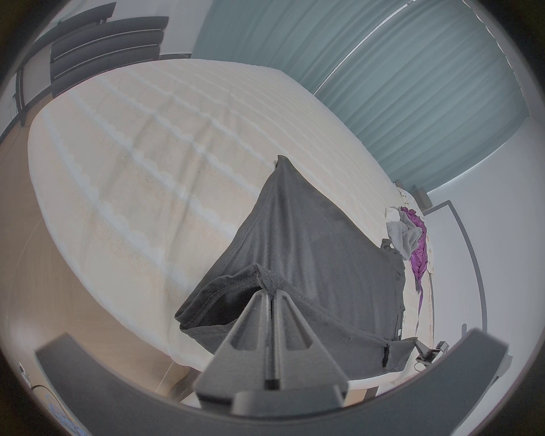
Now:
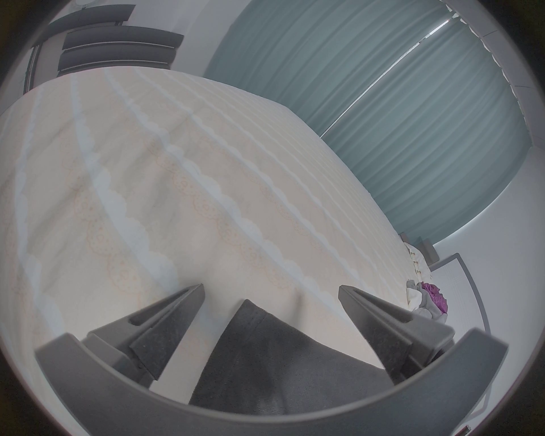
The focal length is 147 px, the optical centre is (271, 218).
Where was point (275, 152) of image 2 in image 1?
[278, 110]
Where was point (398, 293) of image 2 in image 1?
[374, 203]
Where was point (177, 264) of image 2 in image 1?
[252, 146]
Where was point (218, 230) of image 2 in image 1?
[262, 139]
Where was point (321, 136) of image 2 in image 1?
[315, 93]
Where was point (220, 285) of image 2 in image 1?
[267, 154]
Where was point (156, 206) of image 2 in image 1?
[239, 130]
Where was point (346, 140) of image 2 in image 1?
[339, 94]
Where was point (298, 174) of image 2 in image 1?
[293, 122]
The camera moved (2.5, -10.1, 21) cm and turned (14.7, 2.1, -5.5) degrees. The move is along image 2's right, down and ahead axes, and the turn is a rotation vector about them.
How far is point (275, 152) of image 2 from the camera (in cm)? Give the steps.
In image 1: (278, 110)
Lens distortion: too large to triangulate
Estimated depth: about 27.7 cm
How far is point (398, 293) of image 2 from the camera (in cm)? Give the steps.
In image 1: (374, 203)
Lens distortion: too large to triangulate
Estimated depth: about 31.4 cm
